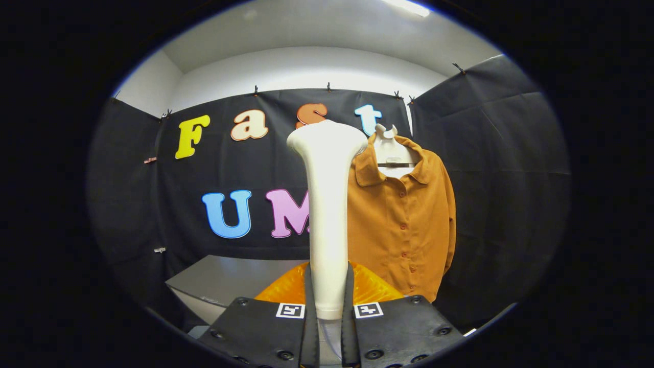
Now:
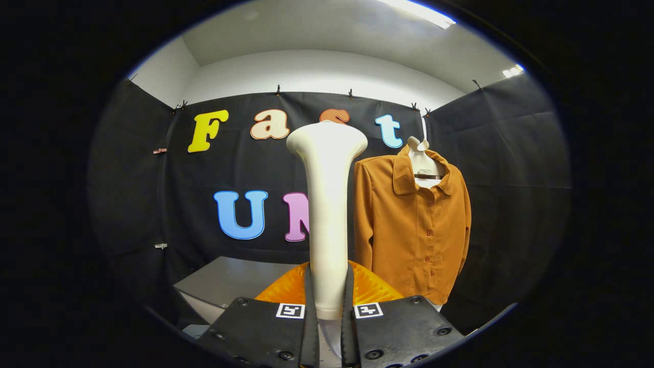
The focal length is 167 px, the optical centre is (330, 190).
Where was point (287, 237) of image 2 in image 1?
[273, 234]
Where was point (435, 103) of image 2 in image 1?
[418, 90]
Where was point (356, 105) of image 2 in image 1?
[335, 98]
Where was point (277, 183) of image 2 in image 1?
[259, 182]
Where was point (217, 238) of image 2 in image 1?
[209, 239]
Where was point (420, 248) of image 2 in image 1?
[394, 243]
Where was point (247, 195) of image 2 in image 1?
[232, 195]
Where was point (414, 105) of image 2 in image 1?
[396, 93]
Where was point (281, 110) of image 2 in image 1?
[259, 110]
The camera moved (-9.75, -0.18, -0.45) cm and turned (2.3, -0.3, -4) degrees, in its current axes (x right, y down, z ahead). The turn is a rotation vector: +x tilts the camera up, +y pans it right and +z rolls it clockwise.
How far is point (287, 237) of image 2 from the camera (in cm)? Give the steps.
Match in image 1: (273, 234)
Lens distortion: too large to triangulate
Depth ~ 87.8 cm
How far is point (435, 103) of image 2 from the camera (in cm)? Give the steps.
Match in image 1: (418, 90)
Lens distortion: too large to triangulate
Depth ~ 123.1 cm
